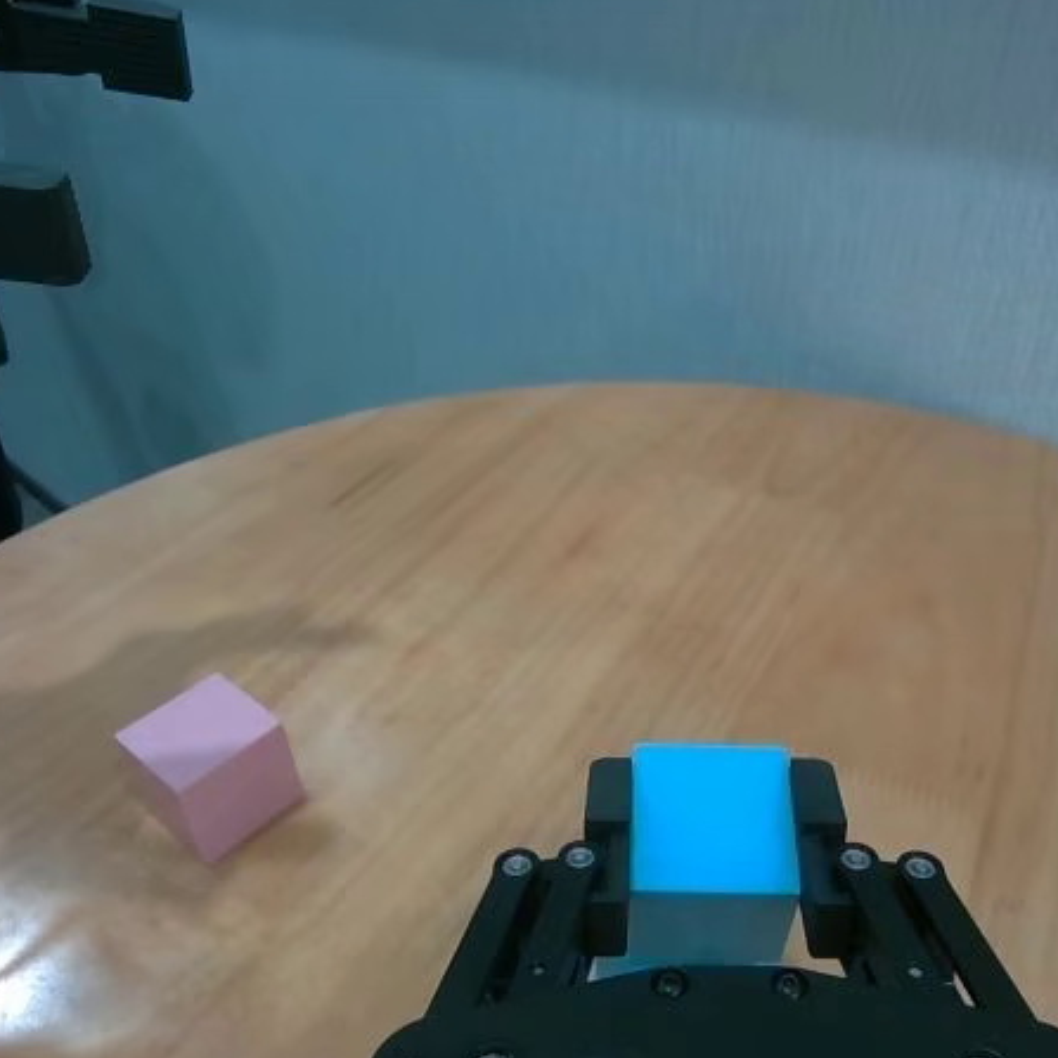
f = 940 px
1. How wide does the hand have to open to take the pink block at 211,760 in cm?
3.8 cm.
2. Say which is more distant from the camera: the held cube at 711,827 or the pink block at 211,760.
The pink block.
3. Distance between the held cube at 711,827 and the pink block at 211,760 please
Use cm.
14.3 cm.
